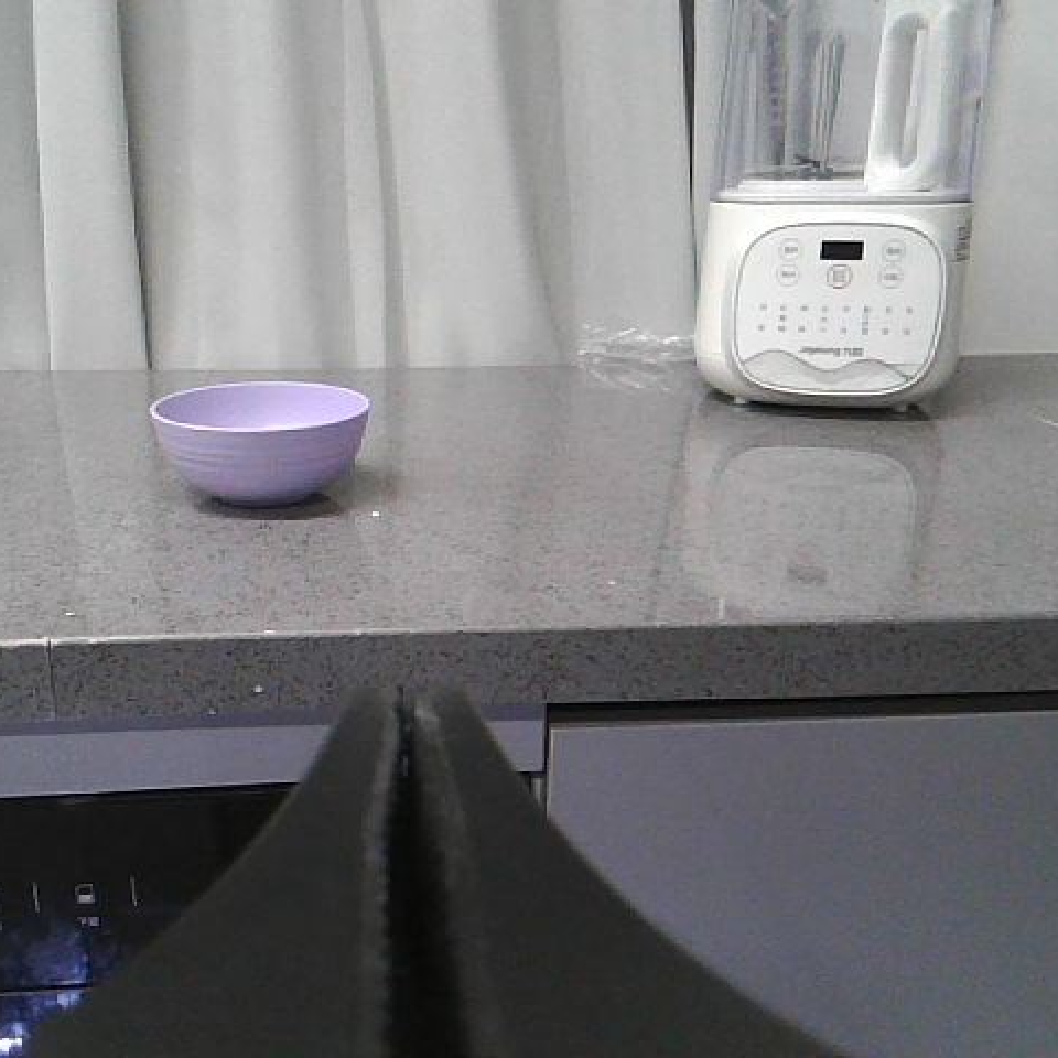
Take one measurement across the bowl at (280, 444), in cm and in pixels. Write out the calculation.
Physical size ≈ 11.7 cm
Edges: (159, 444), (360, 444)
Size in the image = 360 − 159 = 201 px
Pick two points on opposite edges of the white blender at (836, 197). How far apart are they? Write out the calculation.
Physical size ≈ 22.1 cm
Edges: (716, 185), (971, 211)
Size in the image = √((971 − 716)² + (211 − 185)²) = 256 px
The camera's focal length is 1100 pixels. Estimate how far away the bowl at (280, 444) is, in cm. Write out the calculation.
Depth = focal length × physical size / size in the image = 1100 × 11.7 / 201 = 64.0 cm
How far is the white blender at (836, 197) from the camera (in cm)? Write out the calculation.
Depth = focal length × physical size / size in the image = 1100 × 22.1 / 256 = 95.0 cm
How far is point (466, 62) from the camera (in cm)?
103.2
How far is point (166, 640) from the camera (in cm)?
48.8
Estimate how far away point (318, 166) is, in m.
1.062
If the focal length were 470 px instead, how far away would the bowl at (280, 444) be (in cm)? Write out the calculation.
Depth = focal length × physical size / size in the image = 470 × 11.7 / 201 = 27.4 cm
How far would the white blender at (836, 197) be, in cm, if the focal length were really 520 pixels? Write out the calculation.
Depth = focal length × physical size / size in the image = 520 × 22.1 / 256 = 44.9 cm
